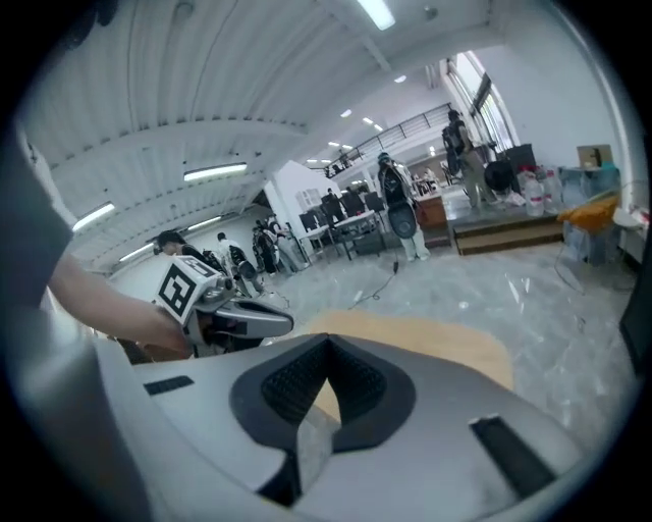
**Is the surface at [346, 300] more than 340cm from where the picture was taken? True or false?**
false

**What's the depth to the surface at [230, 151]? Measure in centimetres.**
229

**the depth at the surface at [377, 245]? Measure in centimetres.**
297

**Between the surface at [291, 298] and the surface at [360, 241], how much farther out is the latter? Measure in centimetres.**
60

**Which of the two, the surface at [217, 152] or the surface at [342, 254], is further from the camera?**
surface at [342, 254]

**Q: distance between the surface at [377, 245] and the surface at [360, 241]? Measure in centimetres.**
38

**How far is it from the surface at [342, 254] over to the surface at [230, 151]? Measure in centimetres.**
330

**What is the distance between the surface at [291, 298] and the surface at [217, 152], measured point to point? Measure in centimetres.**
297

